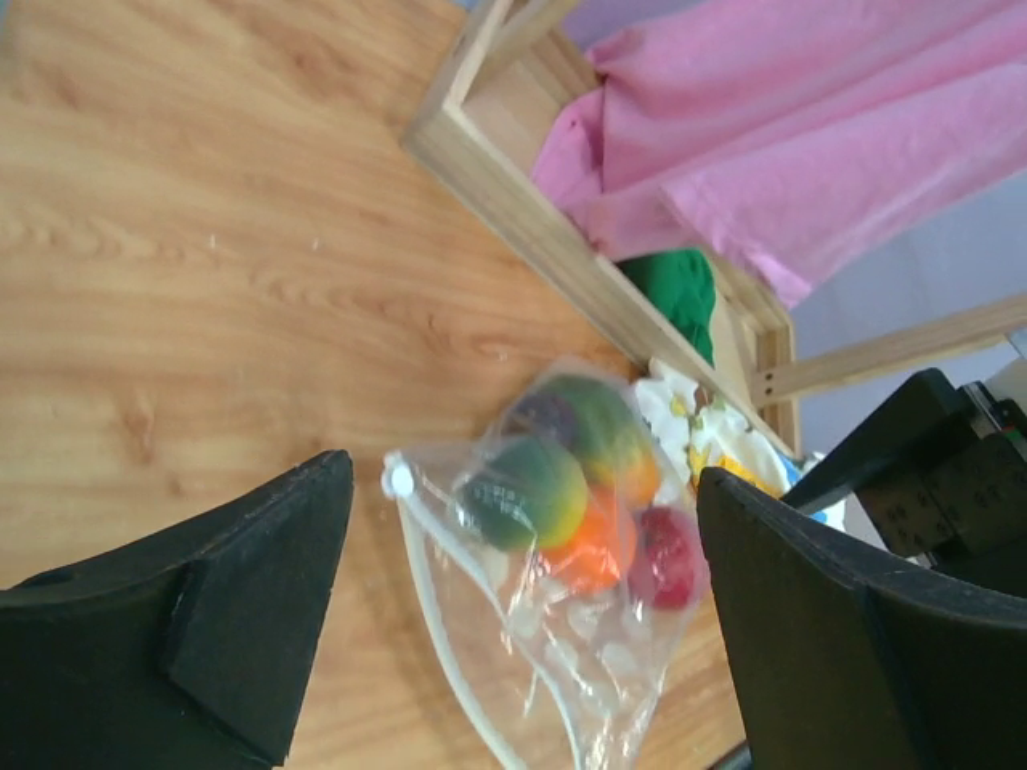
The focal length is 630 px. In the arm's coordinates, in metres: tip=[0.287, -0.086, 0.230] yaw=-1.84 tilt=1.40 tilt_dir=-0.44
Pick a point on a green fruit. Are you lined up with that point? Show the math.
Green fruit: at (525, 501)
Where the gripper would land if it went straight down: (198, 574)
Gap right in the image ≈ 0.151 m
Gap up in the image ≈ 0.056 m
Image right, in the arm's axes = (cos(yaw), sin(yaw)) = (cos(-1.84), sin(-1.84)) = (-0.266, -0.964)
Image up, in the arm's axes = (-sin(yaw), cos(yaw)) = (0.964, -0.266)
Move = gap right × image right + gap up × image up = 0.151 × (-0.266, -0.964) + 0.056 × (0.964, -0.266) = (0.014, -0.160) m
New position = tip + move = (0.287, -0.086) + (0.014, -0.160) = (0.301, -0.246) m
Length of the move = √(0.014² + (-0.160)²) = 0.161 m
Lined up (within 0.02 m)? 0.161 ≥ 0.02, so no
